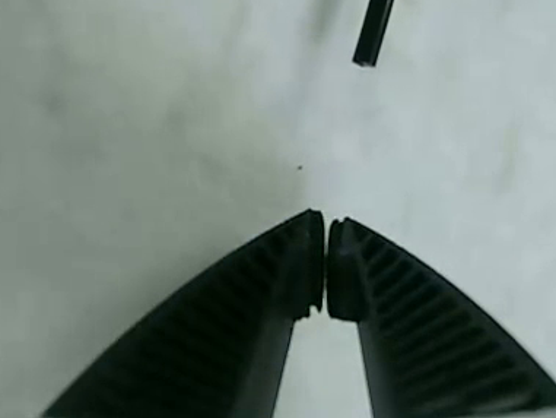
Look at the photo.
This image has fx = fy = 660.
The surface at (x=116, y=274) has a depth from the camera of 0.150 metres.
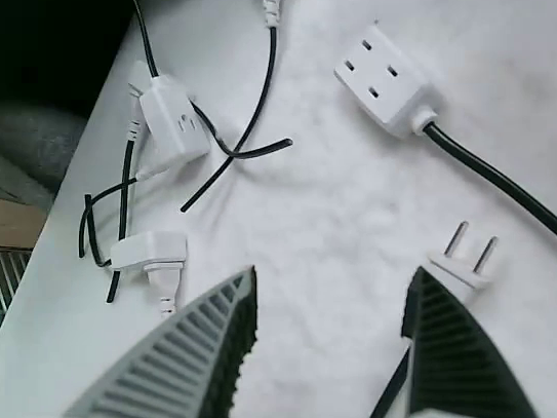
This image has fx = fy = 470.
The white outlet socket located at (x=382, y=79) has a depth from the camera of 0.202 metres.
